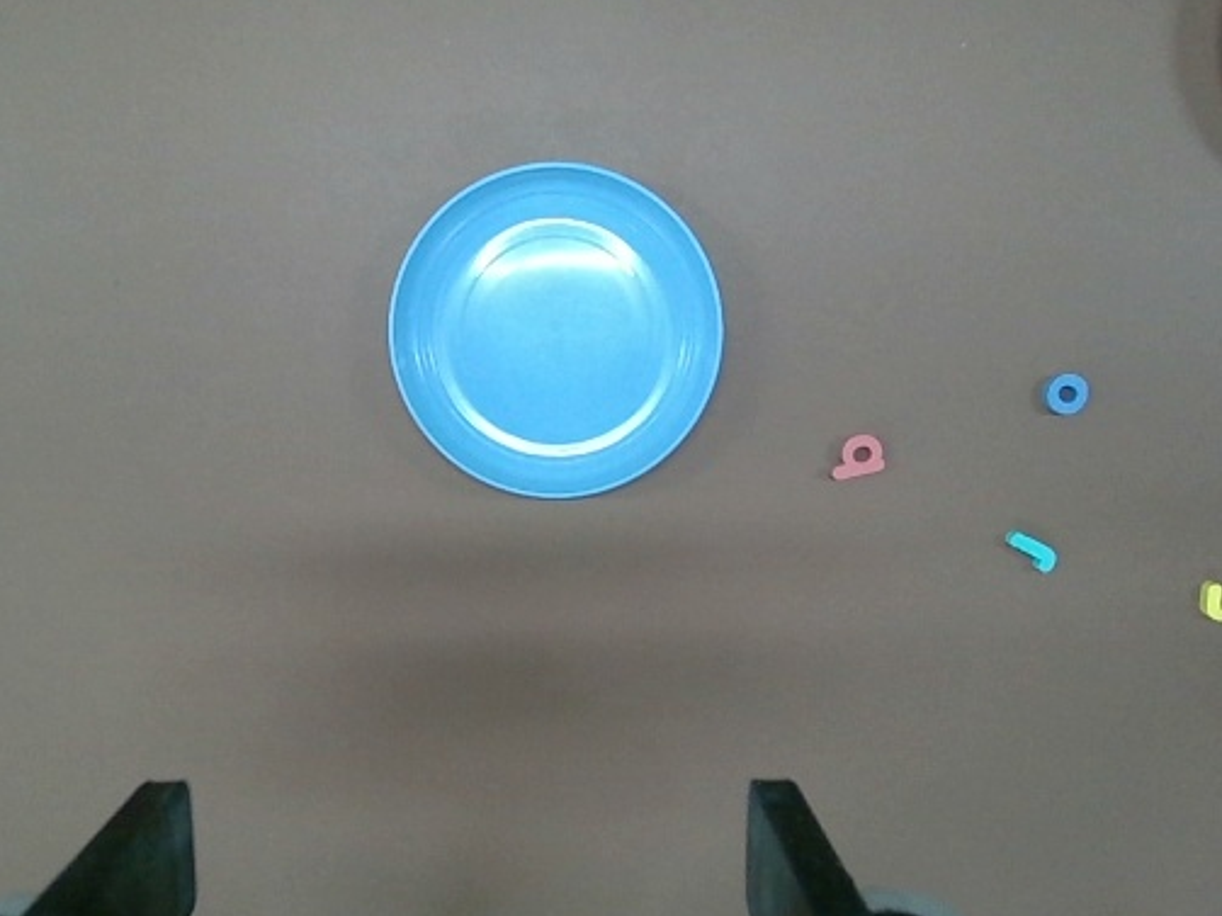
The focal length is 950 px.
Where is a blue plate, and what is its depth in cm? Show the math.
Position in the image: (555, 307)
Edges: (389, 330), (722, 330)
Apparent size = 722 − 389 = 333 px
Real size ≈ 19.7 cm
Distance = focal length × real size ÷ apparent size = 950 × 19.7 ÷ 333 = 56.2 cm
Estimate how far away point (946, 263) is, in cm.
56.9
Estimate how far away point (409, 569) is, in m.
0.60
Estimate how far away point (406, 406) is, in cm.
58.8
